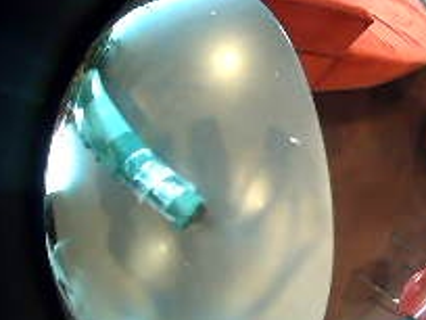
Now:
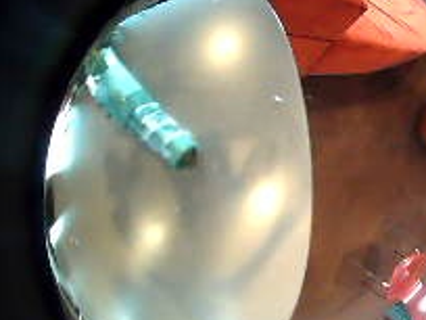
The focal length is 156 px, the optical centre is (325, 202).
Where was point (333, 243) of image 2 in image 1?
[340, 260]
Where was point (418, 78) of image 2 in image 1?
[420, 88]
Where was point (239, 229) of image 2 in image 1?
[253, 275]
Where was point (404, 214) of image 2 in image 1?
[411, 227]
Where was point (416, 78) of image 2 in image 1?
[418, 88]
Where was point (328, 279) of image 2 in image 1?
[336, 296]
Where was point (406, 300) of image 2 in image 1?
[416, 315]
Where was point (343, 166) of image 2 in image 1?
[349, 182]
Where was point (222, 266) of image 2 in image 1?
[236, 309]
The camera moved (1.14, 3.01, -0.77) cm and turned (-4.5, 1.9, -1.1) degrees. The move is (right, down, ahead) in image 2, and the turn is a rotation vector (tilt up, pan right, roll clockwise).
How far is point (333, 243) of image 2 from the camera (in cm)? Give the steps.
Match in image 1: (340, 260)
Lens distortion: small
Without the rotation = (340, 260) rotated by (4.5, -1.9, 1.1) degrees = (334, 247)
Shift in y = 247 − 243 = 4 px, too small to triangulate
Depth ≈ 113.5 cm
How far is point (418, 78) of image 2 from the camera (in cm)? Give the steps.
Match in image 1: (420, 88)
Lens distortion: too large to triangulate
Depth ≈ 108.5 cm
